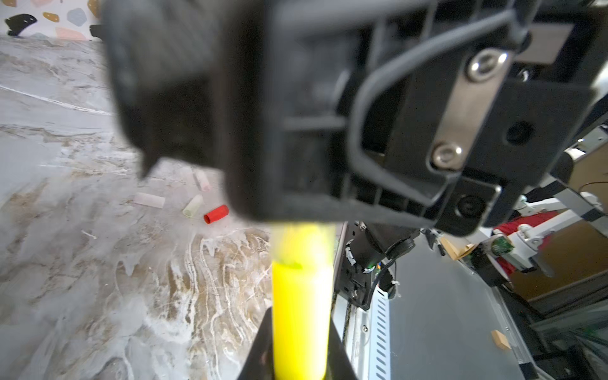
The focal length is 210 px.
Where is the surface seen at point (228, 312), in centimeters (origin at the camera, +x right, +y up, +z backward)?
(-9.2, -13.6, -27.1)

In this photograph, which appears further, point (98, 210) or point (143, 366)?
point (98, 210)

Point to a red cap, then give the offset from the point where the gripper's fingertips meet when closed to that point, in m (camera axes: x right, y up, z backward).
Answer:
[215, 213], offset (-0.138, 0.025, -0.248)

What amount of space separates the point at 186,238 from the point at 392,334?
37.4 centimetres

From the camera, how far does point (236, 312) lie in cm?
27.6

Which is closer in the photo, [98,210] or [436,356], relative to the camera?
[98,210]

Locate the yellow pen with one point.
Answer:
(301, 312)

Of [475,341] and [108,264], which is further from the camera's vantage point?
[475,341]

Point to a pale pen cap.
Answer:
(304, 242)

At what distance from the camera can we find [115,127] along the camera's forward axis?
1.223 feet

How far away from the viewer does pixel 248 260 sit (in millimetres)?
331

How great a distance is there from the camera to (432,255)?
64.2 cm

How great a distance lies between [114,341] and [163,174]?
22.9cm

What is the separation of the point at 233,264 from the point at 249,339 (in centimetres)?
9.5

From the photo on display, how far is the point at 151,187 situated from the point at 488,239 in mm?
962

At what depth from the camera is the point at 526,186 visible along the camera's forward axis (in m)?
0.06

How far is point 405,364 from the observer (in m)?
0.35

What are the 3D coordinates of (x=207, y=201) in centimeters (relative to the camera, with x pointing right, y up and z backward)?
(-15.9, -0.8, -36.6)

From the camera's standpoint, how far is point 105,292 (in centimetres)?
22.6

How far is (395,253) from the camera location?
361mm
